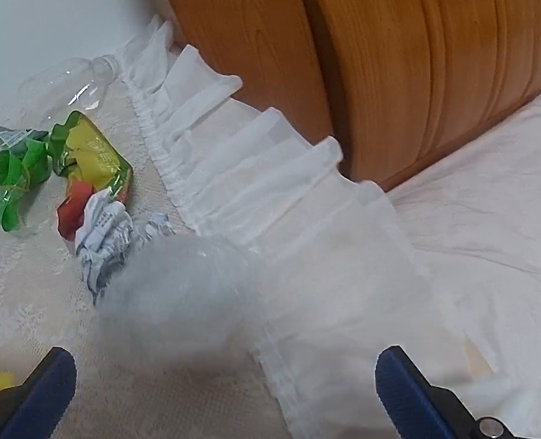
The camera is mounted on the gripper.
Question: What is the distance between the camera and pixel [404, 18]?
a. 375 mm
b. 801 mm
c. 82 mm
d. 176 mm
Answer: a. 375 mm

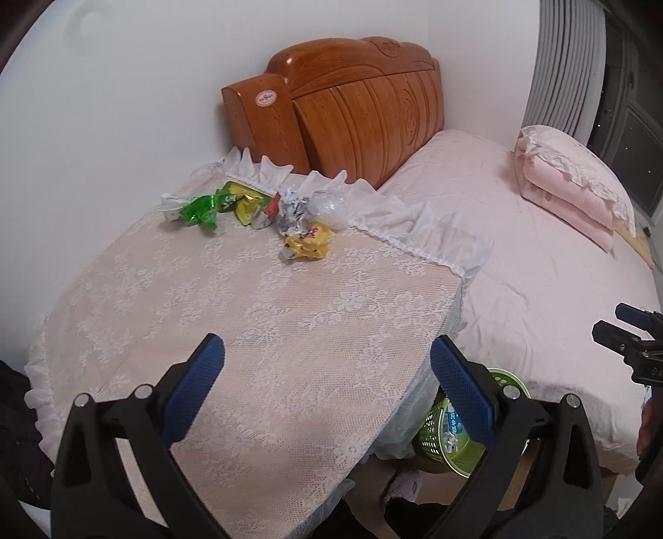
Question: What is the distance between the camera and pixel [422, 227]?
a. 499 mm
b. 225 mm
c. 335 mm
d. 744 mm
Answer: c. 335 mm

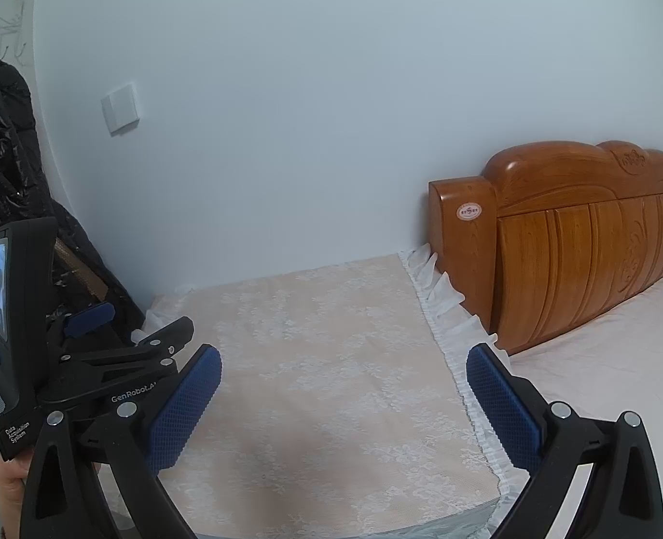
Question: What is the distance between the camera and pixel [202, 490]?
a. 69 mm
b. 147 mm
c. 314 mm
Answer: c. 314 mm

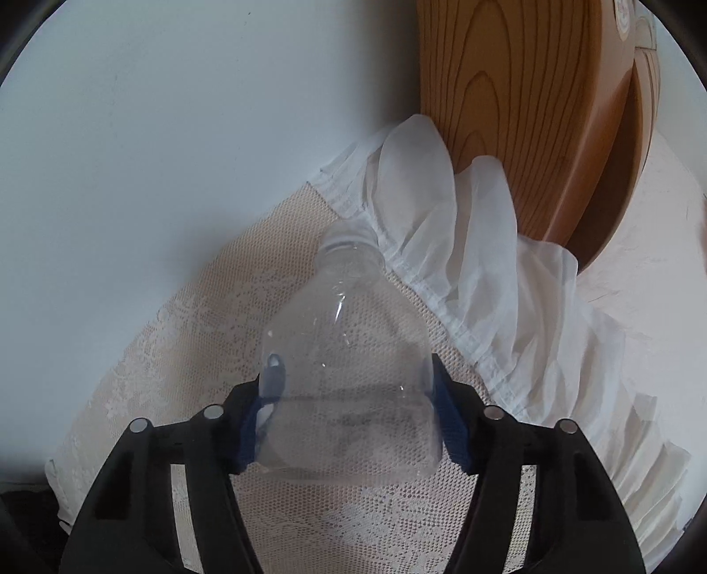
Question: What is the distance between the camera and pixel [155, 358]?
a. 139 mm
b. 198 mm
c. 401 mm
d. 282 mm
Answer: a. 139 mm

